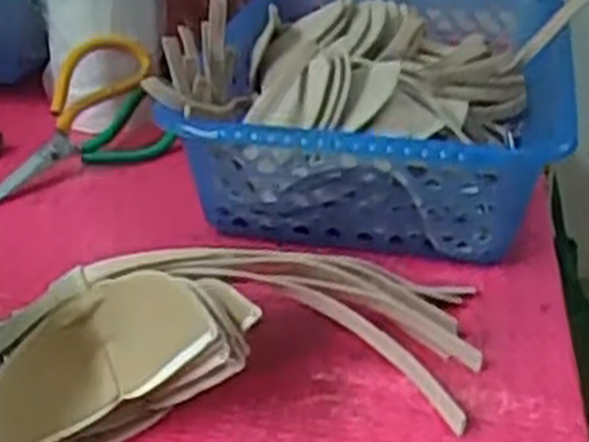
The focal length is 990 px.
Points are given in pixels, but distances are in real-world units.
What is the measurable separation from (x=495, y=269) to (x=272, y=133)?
0.165m

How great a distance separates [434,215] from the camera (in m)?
0.625

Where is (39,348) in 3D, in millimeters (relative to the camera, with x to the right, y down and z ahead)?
(-129, 65, 498)

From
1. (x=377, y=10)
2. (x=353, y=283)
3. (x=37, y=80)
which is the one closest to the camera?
(x=353, y=283)

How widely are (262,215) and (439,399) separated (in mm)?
200

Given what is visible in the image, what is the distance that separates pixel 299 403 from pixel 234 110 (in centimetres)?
24.9

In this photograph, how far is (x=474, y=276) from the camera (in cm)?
61.9

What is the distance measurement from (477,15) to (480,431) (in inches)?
18.01

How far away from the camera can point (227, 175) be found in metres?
0.633

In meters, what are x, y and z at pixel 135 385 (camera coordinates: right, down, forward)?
(-0.076, 0.079, 0.473)

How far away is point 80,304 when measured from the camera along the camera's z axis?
0.506 meters

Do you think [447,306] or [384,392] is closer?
[384,392]

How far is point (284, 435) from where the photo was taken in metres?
0.495

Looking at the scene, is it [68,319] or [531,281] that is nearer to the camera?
[68,319]

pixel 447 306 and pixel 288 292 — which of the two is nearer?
pixel 288 292

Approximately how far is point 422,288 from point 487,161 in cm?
8.5

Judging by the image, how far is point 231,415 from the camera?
0.506 m

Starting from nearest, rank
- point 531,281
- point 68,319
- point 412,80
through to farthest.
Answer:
point 68,319 → point 531,281 → point 412,80

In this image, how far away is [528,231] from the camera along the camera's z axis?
0.661 m

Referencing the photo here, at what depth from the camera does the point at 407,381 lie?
0.531 m

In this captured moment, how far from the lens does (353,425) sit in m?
0.504

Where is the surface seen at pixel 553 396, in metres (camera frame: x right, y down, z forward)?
(0.133, 0.091, 0.522)

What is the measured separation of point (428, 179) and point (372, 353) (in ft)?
0.385
